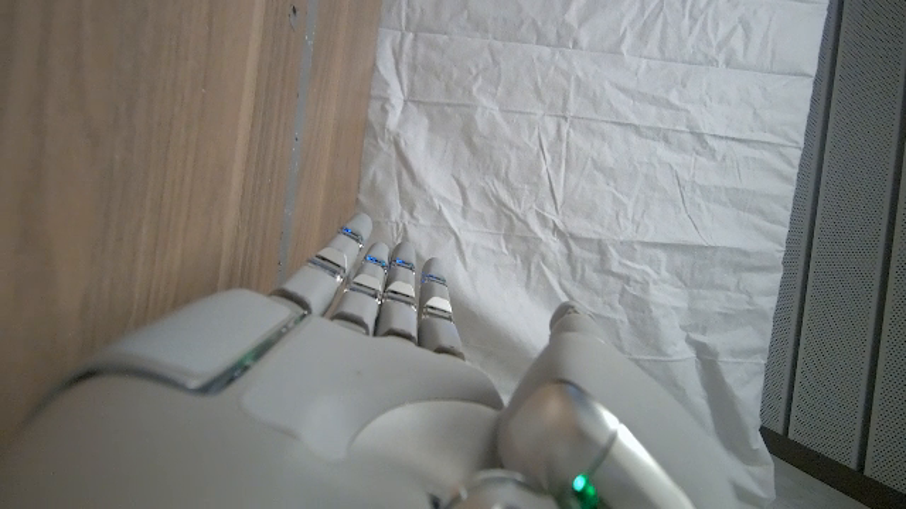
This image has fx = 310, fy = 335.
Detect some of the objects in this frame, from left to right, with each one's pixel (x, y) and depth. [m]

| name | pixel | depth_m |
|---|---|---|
| wooden panel | [343, 60] | 0.392 |
| white wrinkled sheet | [633, 161] | 0.580 |
| gray perforated metal panel | [783, 347] | 1.216 |

